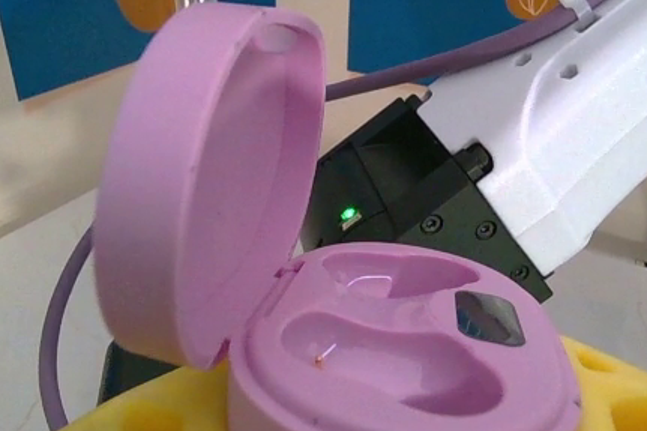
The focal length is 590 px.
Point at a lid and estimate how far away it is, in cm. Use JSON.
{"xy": [209, 179], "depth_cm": 7.6}
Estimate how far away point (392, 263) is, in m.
0.102
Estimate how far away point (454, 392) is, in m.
0.073
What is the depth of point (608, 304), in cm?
58.6
